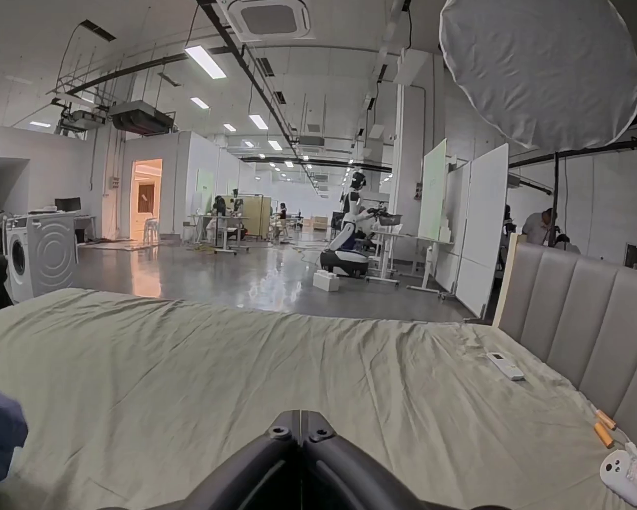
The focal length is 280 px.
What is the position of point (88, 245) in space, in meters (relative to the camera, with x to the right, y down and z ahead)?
(-5.631, -0.448, 5.313)

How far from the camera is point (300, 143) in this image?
753.1 centimetres

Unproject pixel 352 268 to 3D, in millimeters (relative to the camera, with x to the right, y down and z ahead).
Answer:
(496, 193, 4000)

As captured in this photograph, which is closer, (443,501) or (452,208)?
(443,501)

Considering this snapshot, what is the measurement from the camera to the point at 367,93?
6.374 meters

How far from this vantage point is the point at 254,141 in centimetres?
756.8

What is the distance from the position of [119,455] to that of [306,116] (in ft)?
27.784

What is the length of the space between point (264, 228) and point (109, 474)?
7.024m

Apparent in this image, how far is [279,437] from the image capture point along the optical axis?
7.7cm

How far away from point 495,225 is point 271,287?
2.566 metres

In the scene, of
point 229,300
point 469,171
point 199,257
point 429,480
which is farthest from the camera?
point 199,257

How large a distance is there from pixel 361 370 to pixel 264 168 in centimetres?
738.7

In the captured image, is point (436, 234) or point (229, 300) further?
point (436, 234)

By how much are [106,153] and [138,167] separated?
1083mm

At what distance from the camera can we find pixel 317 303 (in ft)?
9.147

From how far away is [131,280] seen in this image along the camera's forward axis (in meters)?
3.112

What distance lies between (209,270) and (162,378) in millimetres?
3701

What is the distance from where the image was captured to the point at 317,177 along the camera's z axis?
7.273 metres

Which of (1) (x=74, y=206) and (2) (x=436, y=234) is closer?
(2) (x=436, y=234)

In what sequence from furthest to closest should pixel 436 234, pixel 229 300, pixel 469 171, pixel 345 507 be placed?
pixel 436 234 > pixel 469 171 > pixel 229 300 > pixel 345 507

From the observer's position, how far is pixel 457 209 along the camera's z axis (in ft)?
11.527

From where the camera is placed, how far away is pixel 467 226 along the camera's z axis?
3.113 meters

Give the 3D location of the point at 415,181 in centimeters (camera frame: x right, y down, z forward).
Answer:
(205.4, -160.0, 559.2)
